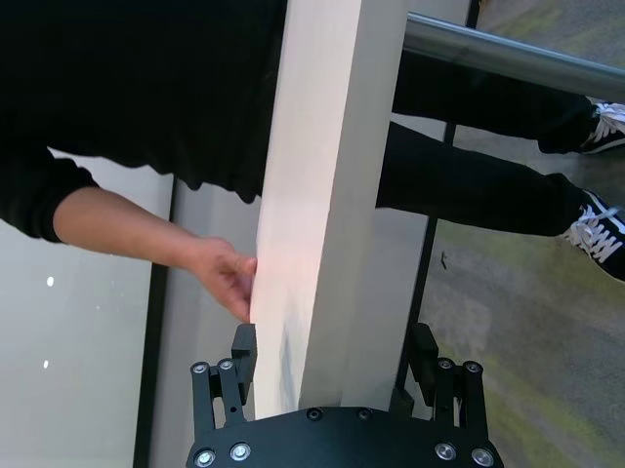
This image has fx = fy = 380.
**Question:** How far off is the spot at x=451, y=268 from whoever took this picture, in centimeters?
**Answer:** 140.4 cm or so.

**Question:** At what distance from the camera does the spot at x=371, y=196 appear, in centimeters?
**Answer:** Estimated at 12.9 cm.

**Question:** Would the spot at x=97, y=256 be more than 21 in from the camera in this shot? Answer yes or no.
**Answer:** yes

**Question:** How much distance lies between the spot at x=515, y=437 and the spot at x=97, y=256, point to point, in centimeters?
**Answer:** Straight line: 138.8 cm.

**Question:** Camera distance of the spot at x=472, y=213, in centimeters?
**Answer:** Around 73.2 cm.

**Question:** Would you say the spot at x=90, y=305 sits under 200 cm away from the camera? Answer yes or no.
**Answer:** yes

